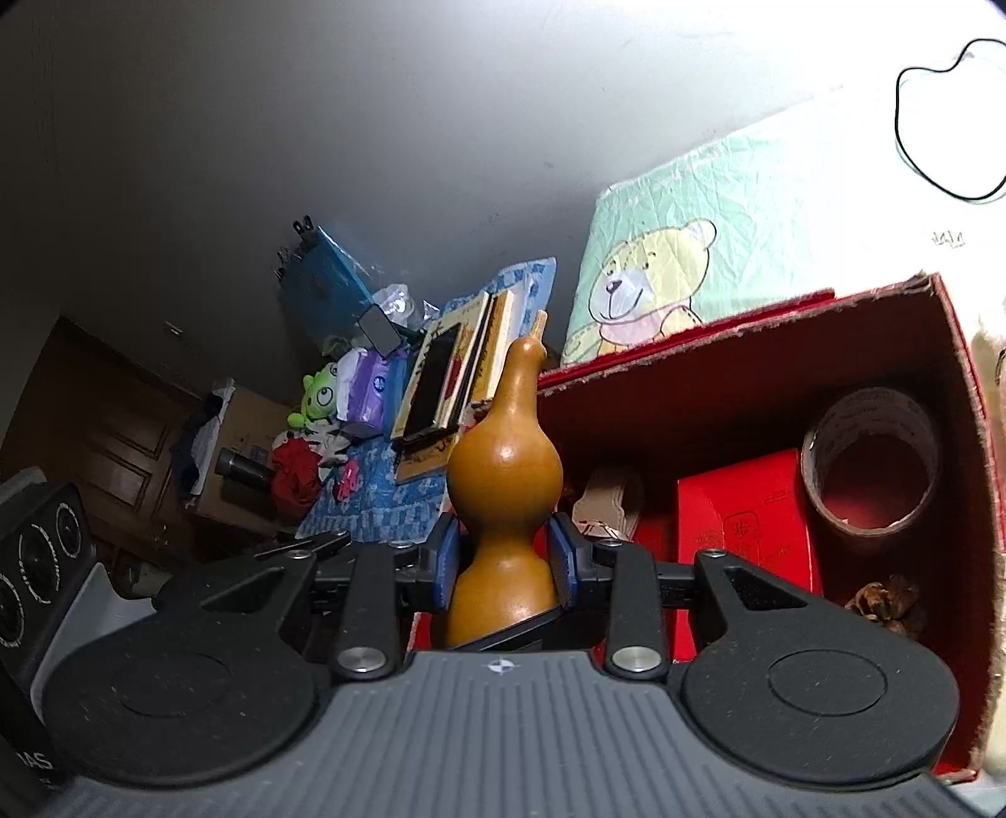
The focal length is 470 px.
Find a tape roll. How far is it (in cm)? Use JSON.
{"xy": [871, 466], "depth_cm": 20.8}
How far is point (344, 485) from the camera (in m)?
0.744
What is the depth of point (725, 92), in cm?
38.7
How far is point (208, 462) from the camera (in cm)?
94.1
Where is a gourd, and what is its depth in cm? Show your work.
Location: (503, 466)
Edge pixels: (447, 479), (562, 480)
Size in pixels = sqrt((562 - 447)^2 + (480 - 479)^2) = 115 px
True size ≈ 3.4 cm
Depth = focal length * true size / size in pixels = 470 * 3.4 / 115 = 13.9 cm
